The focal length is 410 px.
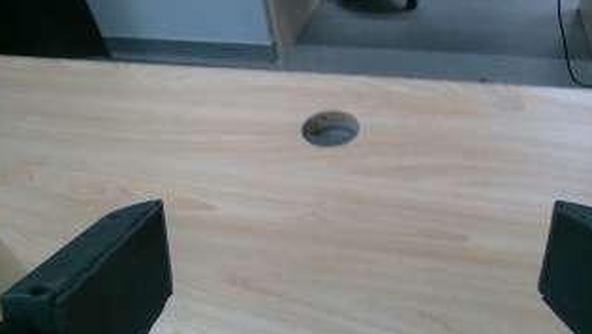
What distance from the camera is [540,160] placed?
0.292m

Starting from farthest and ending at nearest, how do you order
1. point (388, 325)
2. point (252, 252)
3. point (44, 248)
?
point (44, 248)
point (252, 252)
point (388, 325)

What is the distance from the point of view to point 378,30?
1.704m

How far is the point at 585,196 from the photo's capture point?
264mm

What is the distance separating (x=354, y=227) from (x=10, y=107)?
1.292 feet

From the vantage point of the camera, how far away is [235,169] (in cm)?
32.8

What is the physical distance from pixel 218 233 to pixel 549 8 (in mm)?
1906

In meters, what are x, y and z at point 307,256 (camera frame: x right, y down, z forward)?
(0.008, 0.058, 0.260)

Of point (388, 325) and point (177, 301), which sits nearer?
point (388, 325)

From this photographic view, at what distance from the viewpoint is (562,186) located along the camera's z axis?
272 mm

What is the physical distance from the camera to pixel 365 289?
0.776 feet

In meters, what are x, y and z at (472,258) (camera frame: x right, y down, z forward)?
(0.109, 0.056, 0.242)

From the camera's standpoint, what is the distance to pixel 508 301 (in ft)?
0.718

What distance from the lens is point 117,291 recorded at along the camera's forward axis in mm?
72

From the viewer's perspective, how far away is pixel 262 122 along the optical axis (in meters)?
0.370

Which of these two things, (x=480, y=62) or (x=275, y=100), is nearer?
(x=275, y=100)

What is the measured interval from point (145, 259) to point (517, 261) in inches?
8.94

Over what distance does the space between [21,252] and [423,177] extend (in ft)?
0.962

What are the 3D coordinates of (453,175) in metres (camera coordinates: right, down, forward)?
(0.116, 0.006, 0.293)

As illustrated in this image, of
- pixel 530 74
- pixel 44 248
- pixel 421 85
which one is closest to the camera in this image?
pixel 44 248

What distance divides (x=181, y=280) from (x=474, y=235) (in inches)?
7.44

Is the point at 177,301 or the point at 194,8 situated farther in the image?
the point at 194,8

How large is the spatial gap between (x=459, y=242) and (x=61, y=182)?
1.027 ft
